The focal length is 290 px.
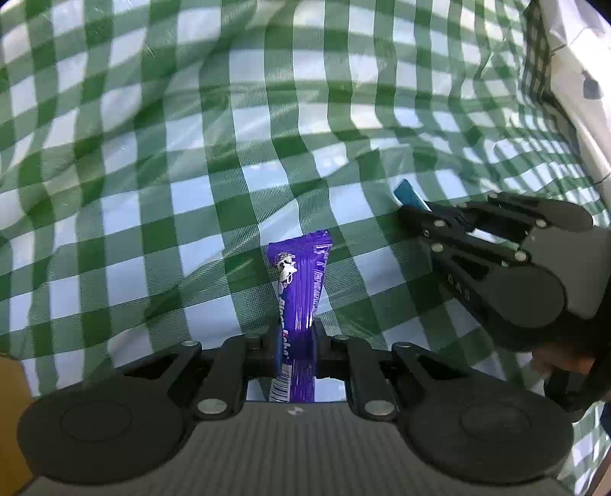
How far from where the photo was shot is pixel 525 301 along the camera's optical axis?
94 millimetres

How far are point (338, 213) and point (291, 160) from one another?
63mm

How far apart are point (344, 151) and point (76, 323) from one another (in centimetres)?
26.1

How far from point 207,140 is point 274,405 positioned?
21.6 cm

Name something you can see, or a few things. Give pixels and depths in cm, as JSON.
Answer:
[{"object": "purple snack bar", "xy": [300, 290], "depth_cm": 14.1}, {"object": "checked cloth", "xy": [153, 152], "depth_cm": 20.1}]

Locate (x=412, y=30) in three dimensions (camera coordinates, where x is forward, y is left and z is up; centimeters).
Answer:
(23.1, -13.3, 25.9)

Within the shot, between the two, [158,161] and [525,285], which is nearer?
[525,285]

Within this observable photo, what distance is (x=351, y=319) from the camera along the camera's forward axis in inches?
7.17

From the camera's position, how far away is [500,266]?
116 millimetres

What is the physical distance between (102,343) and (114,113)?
6.63 inches

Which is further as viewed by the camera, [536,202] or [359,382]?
[536,202]

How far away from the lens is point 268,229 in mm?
198

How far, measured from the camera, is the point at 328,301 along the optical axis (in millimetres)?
185

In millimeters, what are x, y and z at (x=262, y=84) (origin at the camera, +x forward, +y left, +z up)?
(220, 31, 152)

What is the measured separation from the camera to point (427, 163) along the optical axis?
0.25 m

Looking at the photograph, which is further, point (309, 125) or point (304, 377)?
point (309, 125)

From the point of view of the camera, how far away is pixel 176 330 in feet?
0.54

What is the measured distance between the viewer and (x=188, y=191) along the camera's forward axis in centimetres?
20.8
